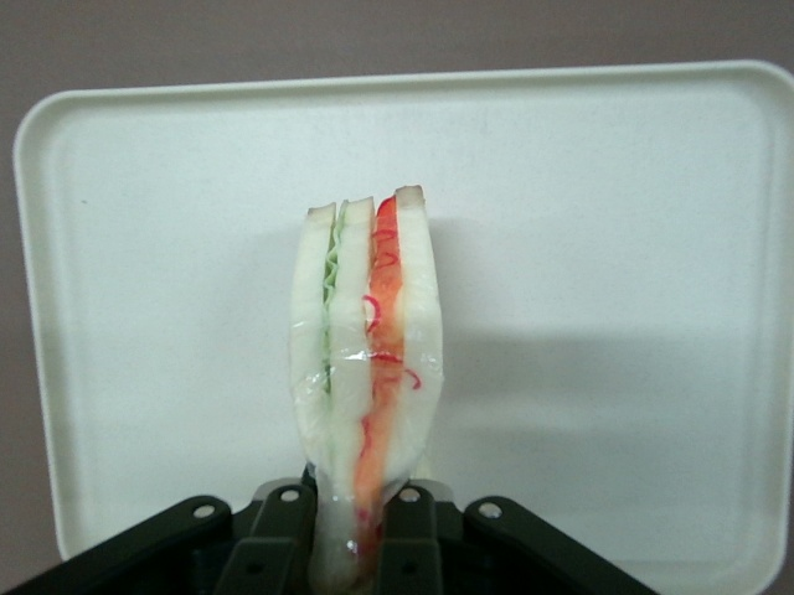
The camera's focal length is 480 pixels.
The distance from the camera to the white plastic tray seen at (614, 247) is 0.234 metres.
